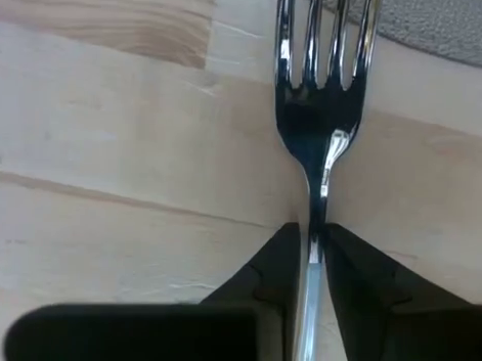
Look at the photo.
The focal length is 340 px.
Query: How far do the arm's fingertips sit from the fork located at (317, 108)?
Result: 1.6 inches
